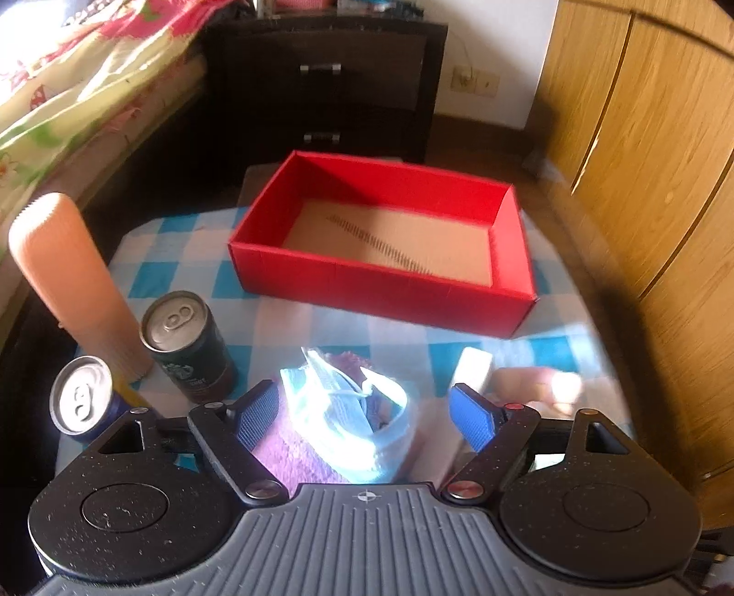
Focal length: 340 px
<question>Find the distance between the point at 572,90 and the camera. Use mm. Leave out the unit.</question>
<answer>735</answer>
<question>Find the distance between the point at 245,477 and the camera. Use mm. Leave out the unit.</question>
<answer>64</answer>
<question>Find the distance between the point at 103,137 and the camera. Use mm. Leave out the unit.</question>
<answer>337</answer>
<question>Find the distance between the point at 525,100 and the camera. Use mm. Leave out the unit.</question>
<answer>995</answer>
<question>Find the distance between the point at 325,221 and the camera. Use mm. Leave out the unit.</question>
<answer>422</answer>
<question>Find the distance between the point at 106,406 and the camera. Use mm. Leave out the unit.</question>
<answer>150</answer>
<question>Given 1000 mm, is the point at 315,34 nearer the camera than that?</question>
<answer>yep</answer>
